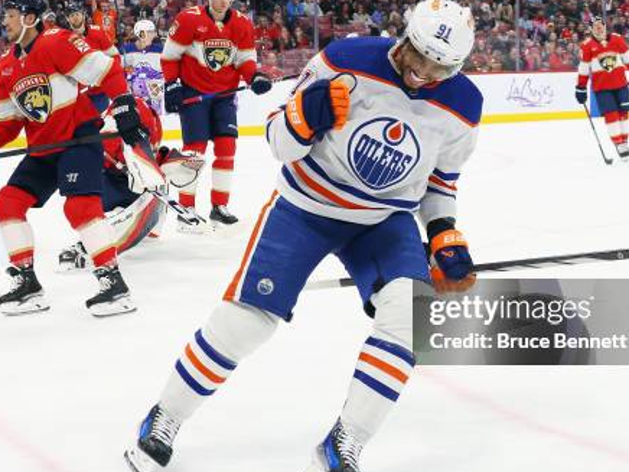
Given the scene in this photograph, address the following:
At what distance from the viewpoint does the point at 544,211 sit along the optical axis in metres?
7.16

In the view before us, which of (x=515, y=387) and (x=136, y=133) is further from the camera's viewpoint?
(x=136, y=133)

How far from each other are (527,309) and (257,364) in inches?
39.7

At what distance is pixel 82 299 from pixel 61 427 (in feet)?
5.42

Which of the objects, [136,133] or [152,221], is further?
[152,221]

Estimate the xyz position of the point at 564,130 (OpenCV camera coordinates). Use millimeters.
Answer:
(2791, -1174, 12793)

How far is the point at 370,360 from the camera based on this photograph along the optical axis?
2573 millimetres

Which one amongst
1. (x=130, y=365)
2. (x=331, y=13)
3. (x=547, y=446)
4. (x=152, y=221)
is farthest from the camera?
(x=331, y=13)

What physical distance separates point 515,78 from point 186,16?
843cm

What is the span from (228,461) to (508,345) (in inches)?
50.5

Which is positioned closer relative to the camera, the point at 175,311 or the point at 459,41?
the point at 459,41

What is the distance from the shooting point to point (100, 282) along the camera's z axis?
451 cm

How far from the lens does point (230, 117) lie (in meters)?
6.58

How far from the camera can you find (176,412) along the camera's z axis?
2.76 metres

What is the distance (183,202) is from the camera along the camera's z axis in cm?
647

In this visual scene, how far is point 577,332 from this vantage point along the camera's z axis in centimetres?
401

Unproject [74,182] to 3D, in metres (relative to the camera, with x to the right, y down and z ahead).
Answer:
(-0.91, -0.20, 4.38)

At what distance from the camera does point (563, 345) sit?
3.91 meters

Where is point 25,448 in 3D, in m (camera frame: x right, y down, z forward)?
(-0.75, 0.55, 3.01)

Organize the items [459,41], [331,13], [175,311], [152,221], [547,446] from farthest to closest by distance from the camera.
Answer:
[331,13]
[152,221]
[175,311]
[547,446]
[459,41]

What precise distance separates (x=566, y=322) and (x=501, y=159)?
6.11 meters

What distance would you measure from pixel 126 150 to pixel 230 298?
2885 millimetres

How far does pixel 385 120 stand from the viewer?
2.65 meters
